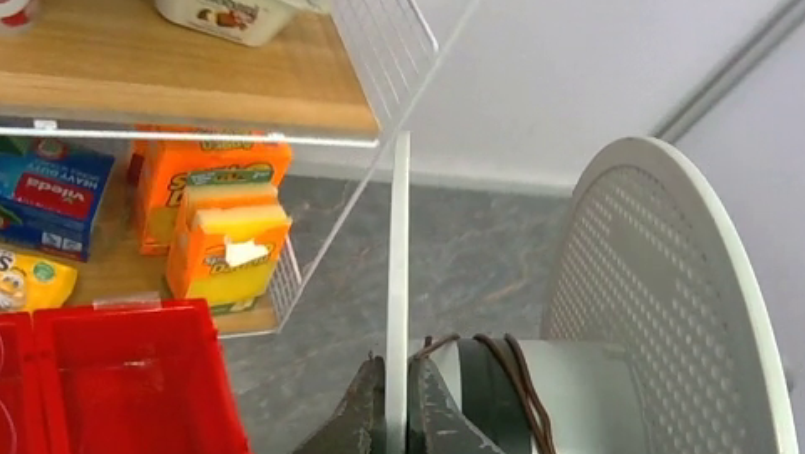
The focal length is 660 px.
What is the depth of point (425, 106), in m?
0.750
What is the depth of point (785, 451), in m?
0.114
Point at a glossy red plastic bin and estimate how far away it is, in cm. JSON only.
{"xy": [139, 401], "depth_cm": 51.5}
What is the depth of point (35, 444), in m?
0.397
